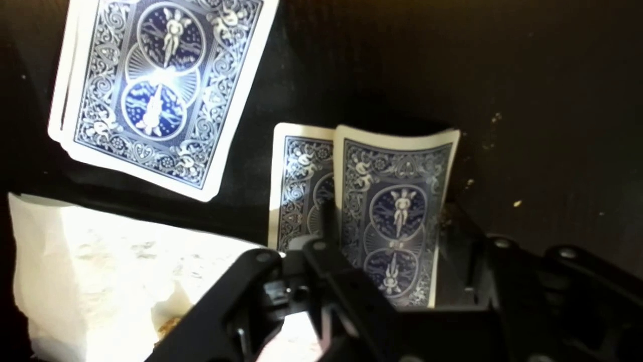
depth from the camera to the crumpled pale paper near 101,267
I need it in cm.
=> 17.9 centimeters
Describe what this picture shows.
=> A black gripper is over two overlapping blue-backed playing cards on a dark table, with a stack of similar cards and a piece of pale paper to the left.
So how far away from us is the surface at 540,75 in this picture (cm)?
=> 14.3 centimeters
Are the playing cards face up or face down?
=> Face down
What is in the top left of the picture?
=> A stack of blue-backed playing cards
